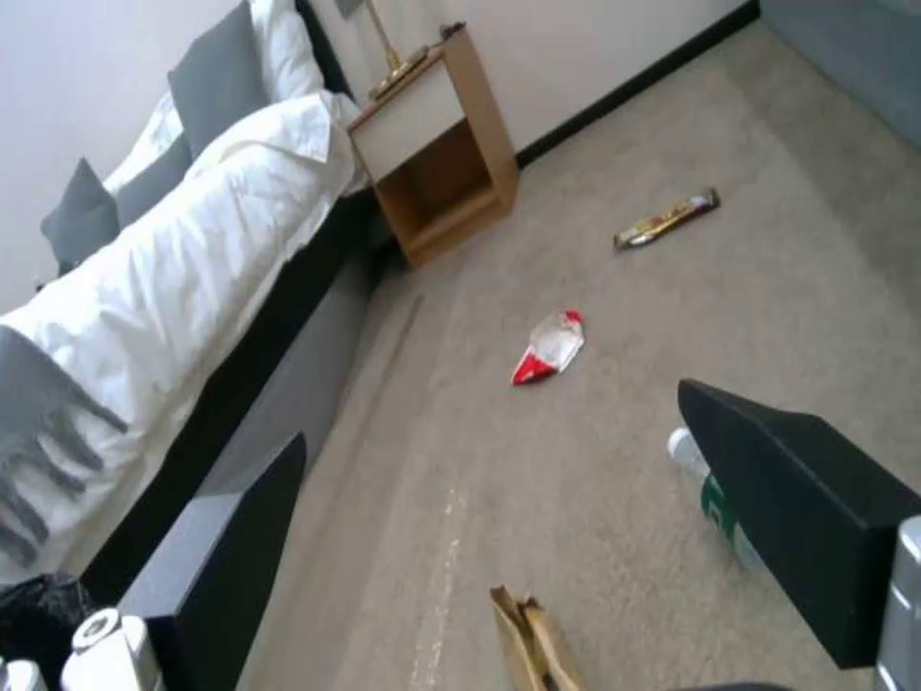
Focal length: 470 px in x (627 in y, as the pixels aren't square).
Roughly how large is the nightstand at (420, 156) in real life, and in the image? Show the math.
Physical size ~ 47.2 cm
Edge pixels: (371, 178), (501, 121)
Size in the image = sqrt((501 - 371)**2 + (178 - 121)**2) = 142 px
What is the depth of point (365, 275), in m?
1.746
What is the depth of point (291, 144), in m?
1.310
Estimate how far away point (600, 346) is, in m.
0.831
